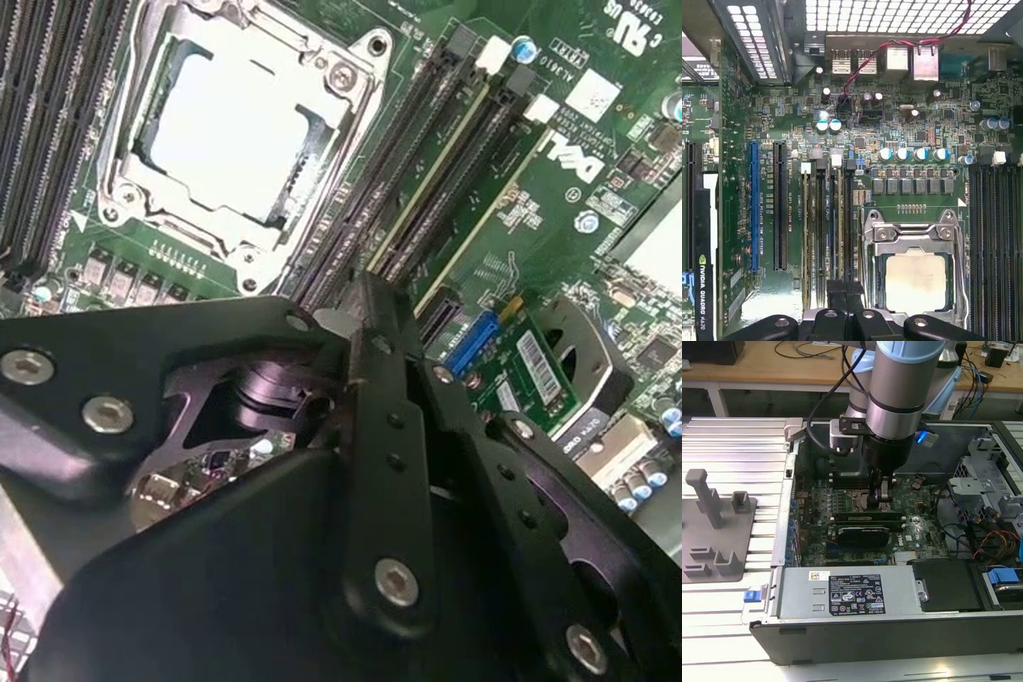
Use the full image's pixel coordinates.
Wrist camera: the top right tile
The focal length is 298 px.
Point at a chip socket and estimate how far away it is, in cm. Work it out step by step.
Location: (916, 273)
Edges: (866, 268), (964, 268)
Size in the image = 964 − 866 = 98 px
Real size ≈ 7.1 cm
Distance = focal length × real size ÷ size in the image = 298 × 7.1 ÷ 98 = 21.6 cm
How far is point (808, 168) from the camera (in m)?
0.196
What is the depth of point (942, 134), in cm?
22.1
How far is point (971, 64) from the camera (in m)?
0.217
